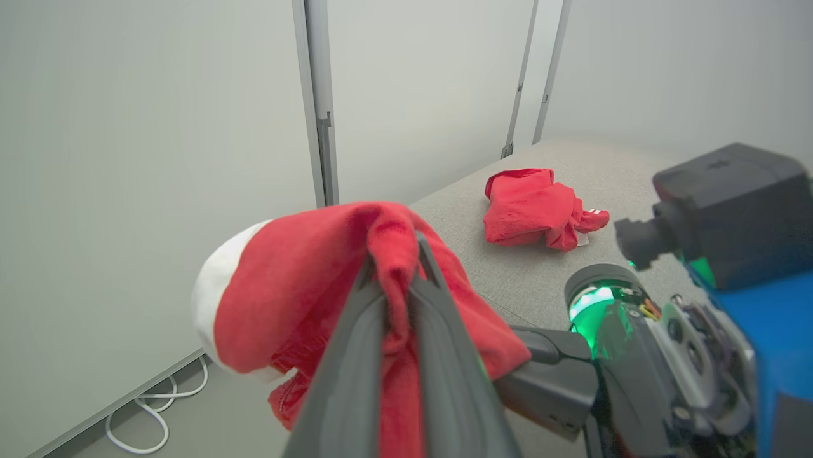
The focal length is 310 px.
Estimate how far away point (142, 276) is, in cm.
51.9
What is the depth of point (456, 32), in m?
0.93
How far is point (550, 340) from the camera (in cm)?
13.0
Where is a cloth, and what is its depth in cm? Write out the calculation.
Pixel: (535, 212)
Endpoints: (490, 203), (608, 215)
Apparent span = sqrt((608 - 490)^2 + (215 - 203)^2) = 119 px
Actual span: about 18.3 cm
Distance = focal length * actual span / apparent span = 310 * 18.3 / 119 = 47.7 cm
